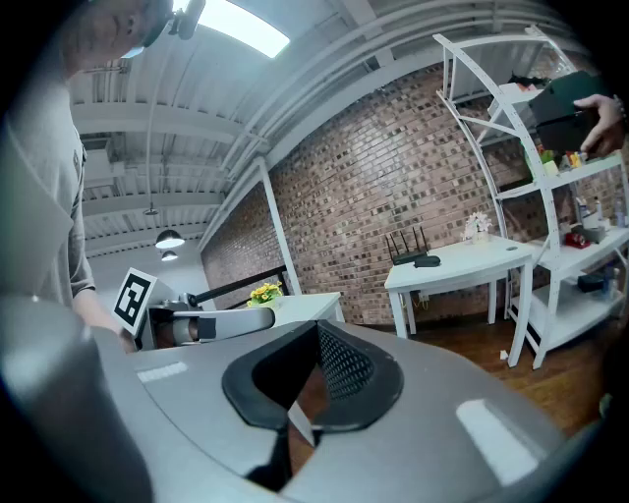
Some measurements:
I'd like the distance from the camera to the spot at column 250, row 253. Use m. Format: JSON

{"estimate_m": 2.65}

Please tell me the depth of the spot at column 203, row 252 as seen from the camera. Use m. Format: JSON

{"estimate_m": 4.80}

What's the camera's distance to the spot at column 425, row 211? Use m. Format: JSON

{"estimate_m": 1.01}

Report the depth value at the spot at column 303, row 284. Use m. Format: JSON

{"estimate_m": 1.95}

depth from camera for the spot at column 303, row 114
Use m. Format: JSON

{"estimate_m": 1.48}

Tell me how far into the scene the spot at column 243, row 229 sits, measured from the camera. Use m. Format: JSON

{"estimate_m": 2.67}

